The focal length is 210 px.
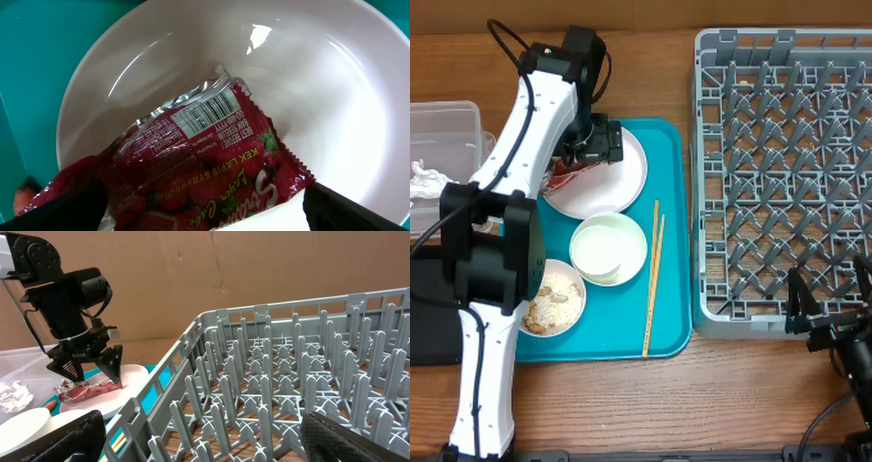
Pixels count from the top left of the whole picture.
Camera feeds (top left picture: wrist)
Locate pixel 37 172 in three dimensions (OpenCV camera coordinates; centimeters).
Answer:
(-11.1, 3.7, 13.5)

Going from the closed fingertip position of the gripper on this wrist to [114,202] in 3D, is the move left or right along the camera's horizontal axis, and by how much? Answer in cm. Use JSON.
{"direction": "left", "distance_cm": 3.6}

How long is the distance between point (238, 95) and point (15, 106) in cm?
12.6

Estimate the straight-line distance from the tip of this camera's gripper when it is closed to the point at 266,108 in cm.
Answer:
5.1

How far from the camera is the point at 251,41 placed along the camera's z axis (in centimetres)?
9.5

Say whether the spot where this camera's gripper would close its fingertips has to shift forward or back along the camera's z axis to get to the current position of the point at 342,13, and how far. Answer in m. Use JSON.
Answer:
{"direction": "back", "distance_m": 0.019}

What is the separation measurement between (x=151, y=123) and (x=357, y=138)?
10.6cm

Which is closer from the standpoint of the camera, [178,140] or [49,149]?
[178,140]

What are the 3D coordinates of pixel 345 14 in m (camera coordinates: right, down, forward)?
(0.052, -0.038, 0.077)

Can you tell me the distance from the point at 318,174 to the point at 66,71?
0.498 ft

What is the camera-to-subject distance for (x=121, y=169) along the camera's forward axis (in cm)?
8.6

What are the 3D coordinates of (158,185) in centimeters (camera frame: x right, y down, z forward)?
(-1.9, 2.8, 8.5)

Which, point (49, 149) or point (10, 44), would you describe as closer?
point (10, 44)

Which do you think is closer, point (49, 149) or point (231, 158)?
point (231, 158)

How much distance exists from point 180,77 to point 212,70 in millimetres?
16

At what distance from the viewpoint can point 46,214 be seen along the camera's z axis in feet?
0.203

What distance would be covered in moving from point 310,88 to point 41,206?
0.117 m

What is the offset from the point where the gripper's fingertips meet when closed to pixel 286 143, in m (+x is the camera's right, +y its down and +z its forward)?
(0.045, -0.019, 0.019)

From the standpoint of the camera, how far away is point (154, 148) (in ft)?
0.277

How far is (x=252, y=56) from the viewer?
98 millimetres

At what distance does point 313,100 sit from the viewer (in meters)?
0.103

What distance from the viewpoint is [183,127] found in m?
0.085

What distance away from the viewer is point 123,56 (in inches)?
3.64

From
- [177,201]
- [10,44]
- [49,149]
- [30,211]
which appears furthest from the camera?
[49,149]

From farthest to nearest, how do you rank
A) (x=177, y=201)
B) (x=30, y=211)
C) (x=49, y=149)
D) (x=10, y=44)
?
(x=49, y=149)
(x=10, y=44)
(x=177, y=201)
(x=30, y=211)

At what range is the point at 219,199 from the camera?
3.25 inches

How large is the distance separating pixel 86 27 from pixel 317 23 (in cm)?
10.4
